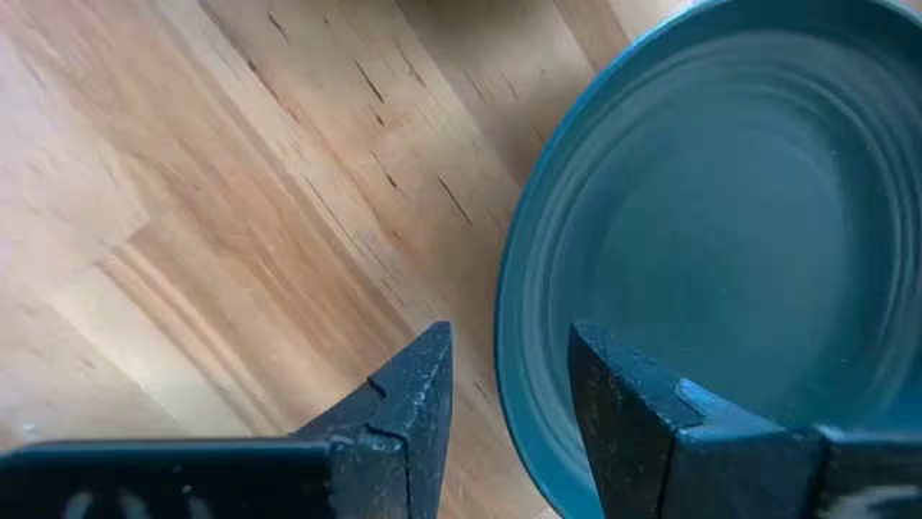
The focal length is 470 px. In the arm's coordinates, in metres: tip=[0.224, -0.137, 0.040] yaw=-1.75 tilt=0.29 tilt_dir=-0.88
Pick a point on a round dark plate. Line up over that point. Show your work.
Round dark plate: at (706, 245)
Where the gripper would land: (469, 290)
Offset right in the picture ≈ 0.092 m
Offset up in the picture ≈ 0.015 m
Picture right, in the arm's axes = (cos(yaw), sin(yaw)) = (cos(-1.75), sin(-1.75)) = (-0.178, -0.984)
Picture up, in the arm's axes = (-sin(yaw), cos(yaw)) = (0.984, -0.178)
Move = offset right × picture right + offset up × picture up = 0.092 × (-0.178, -0.984) + 0.015 × (0.984, -0.178) = (-0.002, -0.093) m
New position = tip + move = (0.224, -0.137) + (-0.002, -0.093) = (0.222, -0.230) m
Distance to move = √((-0.002)² + (-0.093)²) = 0.093 m
Already lined up (within 0.02 m)? 0.093 ≥ 0.02, so no
